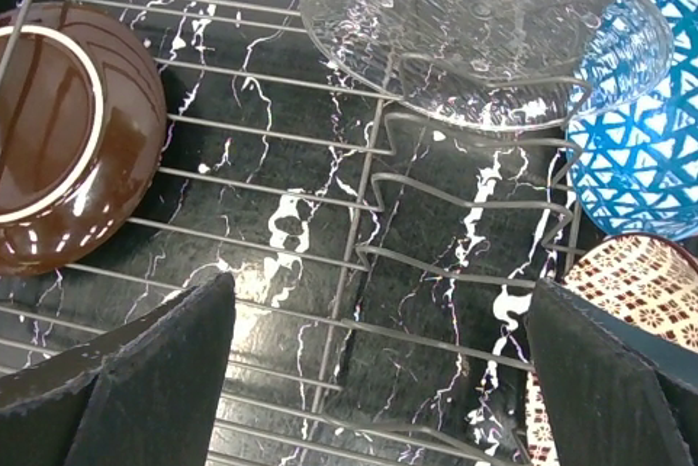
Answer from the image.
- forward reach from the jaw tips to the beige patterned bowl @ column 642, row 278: 5.2 cm.
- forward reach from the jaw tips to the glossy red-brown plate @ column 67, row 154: 13.3 cm.
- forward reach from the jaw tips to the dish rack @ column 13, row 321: 8.1 cm.
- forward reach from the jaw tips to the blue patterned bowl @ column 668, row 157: 11.4 cm.
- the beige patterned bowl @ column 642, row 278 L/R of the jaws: Right.
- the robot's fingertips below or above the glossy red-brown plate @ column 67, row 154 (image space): Below.
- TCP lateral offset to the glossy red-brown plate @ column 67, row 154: 16.0 cm to the left.
